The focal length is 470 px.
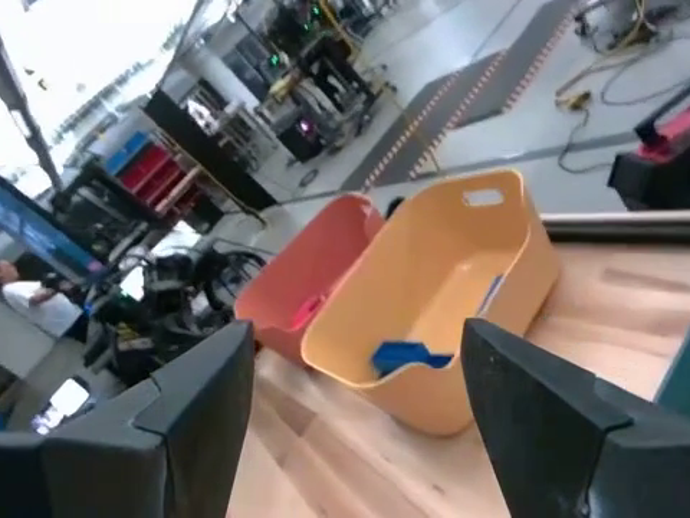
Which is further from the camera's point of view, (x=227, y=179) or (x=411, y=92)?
(x=411, y=92)

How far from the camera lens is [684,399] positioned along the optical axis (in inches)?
11.41

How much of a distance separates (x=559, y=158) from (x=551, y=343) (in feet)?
6.856

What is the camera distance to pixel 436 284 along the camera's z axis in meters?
0.604

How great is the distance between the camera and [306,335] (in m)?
0.530

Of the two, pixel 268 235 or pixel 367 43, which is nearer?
pixel 268 235

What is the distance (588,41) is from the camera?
2.887m

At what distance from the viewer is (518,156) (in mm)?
2529

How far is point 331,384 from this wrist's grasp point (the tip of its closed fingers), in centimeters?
57.0

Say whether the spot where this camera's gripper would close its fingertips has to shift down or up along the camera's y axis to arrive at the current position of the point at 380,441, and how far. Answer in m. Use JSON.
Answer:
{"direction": "down", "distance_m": 0.182}

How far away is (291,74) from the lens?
12.983ft

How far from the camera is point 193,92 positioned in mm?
4176

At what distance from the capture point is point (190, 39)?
406.6cm

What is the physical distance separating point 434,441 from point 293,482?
199mm

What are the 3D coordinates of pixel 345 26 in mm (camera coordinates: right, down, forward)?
(-1, -2114, 4264)

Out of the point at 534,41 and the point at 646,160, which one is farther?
the point at 534,41

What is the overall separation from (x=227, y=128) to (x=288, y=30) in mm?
1013

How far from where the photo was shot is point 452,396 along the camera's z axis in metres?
0.419

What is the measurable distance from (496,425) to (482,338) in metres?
0.017

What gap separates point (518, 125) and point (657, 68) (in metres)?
0.668

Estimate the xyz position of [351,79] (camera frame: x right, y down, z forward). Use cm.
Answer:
(4.8, -152.5, 400.2)

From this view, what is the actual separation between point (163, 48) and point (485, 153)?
2.915 metres

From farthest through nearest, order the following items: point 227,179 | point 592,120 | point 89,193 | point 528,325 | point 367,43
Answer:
point 367,43 → point 227,179 → point 592,120 → point 89,193 → point 528,325

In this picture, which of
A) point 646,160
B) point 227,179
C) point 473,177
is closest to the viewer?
point 473,177

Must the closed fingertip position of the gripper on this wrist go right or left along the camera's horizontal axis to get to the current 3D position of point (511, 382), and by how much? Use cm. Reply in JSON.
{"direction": "right", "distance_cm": 2.7}

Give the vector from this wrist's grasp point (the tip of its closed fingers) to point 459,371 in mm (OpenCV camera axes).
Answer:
(97, 80, 309)

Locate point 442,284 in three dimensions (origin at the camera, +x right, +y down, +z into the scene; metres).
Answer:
(0.123, 0.032, 0.608)
